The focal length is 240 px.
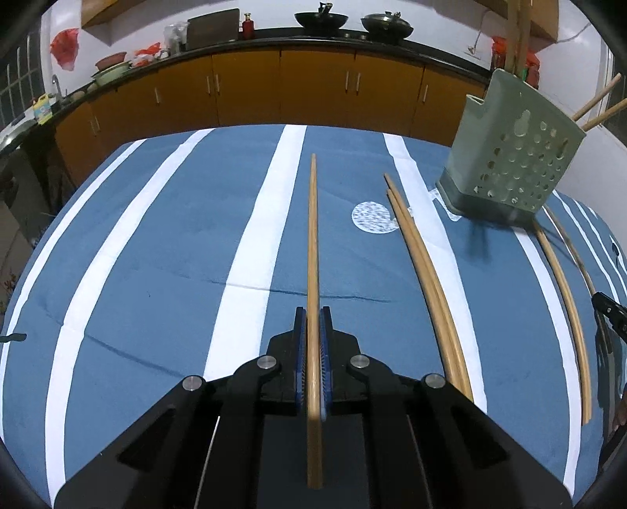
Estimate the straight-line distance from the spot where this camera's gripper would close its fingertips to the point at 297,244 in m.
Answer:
0.056

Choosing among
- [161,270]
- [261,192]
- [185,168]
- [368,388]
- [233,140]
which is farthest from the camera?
[233,140]

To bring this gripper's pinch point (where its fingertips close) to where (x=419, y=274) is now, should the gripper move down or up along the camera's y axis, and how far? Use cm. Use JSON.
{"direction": "up", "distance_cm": 2.1}

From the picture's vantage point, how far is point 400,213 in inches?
7.43

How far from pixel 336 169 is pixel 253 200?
0.295 feet

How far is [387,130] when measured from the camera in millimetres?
1243

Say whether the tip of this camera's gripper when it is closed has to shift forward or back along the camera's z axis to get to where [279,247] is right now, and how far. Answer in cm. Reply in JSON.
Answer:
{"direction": "forward", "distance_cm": 3.3}

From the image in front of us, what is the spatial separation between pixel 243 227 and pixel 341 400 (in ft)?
0.465

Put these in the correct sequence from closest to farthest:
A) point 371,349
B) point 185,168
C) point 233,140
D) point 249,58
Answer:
point 371,349 → point 185,168 → point 233,140 → point 249,58

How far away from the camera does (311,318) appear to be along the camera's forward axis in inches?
4.70

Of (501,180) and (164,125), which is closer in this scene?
(501,180)

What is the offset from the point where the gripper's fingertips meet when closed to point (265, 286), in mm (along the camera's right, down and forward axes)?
(-29, -15, 13)

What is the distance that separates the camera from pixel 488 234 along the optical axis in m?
0.187

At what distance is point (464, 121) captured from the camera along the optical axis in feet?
0.536

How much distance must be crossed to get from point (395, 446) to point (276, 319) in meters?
0.098

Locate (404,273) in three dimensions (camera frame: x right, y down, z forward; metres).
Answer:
(0.062, 0.013, 0.155)

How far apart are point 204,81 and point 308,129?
1.235 meters

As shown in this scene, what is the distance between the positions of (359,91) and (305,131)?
1094 millimetres

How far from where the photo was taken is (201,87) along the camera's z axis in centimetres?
102.9

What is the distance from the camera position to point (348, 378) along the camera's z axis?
0.233ft

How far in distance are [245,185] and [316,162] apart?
0.078m

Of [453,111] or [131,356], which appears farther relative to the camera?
[453,111]

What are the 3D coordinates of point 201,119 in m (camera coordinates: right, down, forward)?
(-0.679, -0.821, 1.199)

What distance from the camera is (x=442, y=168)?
25.5 centimetres

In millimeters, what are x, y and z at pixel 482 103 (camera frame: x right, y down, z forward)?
(136, -121, 130)

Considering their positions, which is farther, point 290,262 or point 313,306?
point 290,262

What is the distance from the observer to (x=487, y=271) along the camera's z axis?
15.9 centimetres
